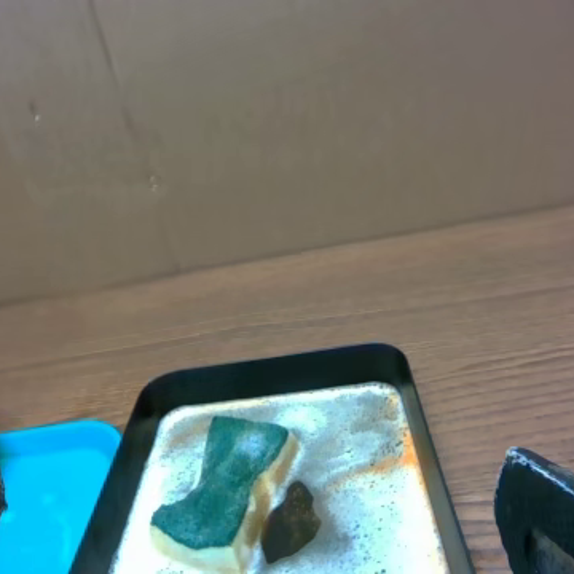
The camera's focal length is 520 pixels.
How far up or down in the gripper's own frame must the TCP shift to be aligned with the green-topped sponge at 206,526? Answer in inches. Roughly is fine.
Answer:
Down by 6 inches.
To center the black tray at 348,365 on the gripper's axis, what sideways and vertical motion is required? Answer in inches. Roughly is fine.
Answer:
Right by 3 inches; down by 5 inches.
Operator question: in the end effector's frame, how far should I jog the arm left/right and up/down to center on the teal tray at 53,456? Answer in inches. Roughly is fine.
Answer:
Left by 6 inches; down by 8 inches.
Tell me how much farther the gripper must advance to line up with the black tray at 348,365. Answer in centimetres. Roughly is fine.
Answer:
24 centimetres.
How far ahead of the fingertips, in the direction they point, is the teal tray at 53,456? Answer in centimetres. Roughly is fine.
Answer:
23 centimetres.
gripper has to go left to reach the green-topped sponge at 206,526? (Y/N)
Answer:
Y.
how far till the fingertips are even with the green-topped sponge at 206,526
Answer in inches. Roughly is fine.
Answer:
5 inches.
